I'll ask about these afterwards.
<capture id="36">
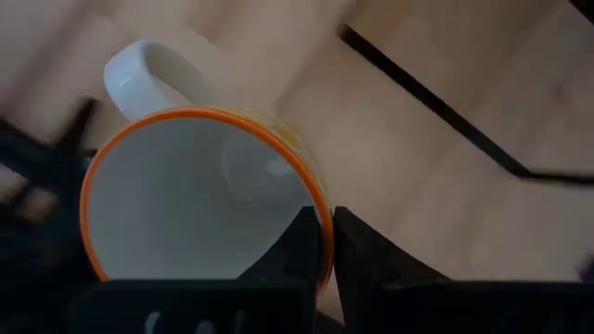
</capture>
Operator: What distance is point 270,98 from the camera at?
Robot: 23.5 cm.
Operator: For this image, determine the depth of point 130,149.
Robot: 11.6 cm.
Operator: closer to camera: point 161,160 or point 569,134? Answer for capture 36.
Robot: Point 161,160.
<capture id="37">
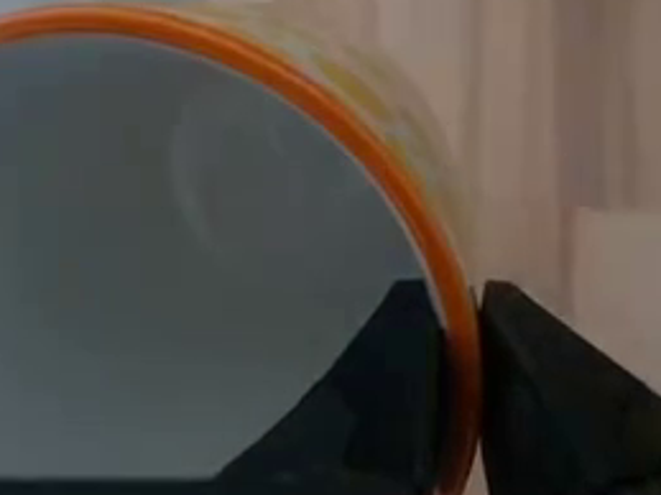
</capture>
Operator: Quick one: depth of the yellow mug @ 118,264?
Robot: 14.7 cm.
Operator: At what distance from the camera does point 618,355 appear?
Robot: 24.8 cm.
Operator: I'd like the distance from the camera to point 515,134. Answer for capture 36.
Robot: 25.9 cm.
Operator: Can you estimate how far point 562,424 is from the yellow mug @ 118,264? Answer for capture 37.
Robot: 9.6 cm.
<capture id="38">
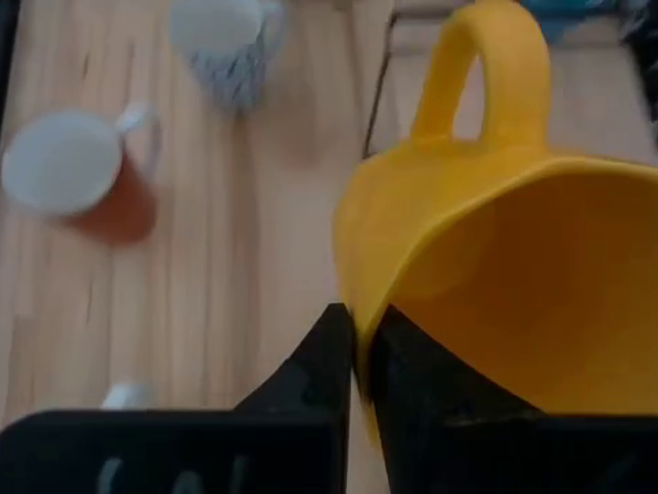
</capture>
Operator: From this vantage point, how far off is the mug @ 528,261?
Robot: 15.8 cm.
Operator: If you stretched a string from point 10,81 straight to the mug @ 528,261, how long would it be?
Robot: 57.5 cm.
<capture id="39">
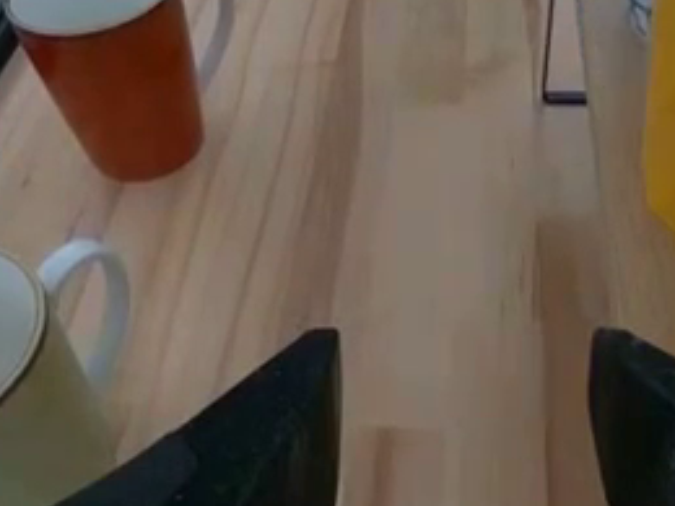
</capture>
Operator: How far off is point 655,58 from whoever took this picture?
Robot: 24.9 cm.
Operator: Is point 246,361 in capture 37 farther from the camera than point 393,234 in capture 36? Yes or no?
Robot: No.
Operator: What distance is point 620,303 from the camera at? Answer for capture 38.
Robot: 12.8 cm.
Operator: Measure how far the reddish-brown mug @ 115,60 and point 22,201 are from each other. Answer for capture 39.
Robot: 12.9 cm.
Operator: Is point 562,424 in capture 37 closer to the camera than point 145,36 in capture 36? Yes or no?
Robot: Yes.
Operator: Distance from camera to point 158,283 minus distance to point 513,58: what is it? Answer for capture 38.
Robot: 34.4 cm.
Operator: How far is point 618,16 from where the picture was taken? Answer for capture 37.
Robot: 25.4 cm.
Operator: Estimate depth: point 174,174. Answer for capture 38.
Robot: 47.0 cm.
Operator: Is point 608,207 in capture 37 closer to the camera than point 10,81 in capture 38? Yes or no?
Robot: Yes.
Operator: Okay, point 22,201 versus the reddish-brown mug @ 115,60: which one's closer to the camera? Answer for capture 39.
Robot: The reddish-brown mug @ 115,60.
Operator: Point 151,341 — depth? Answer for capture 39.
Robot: 45.9 cm.
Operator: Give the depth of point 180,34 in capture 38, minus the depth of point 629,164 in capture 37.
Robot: 15.0 cm.
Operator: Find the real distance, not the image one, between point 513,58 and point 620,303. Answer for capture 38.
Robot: 8.0 cm.
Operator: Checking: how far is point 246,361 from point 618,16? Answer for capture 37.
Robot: 17.8 cm.
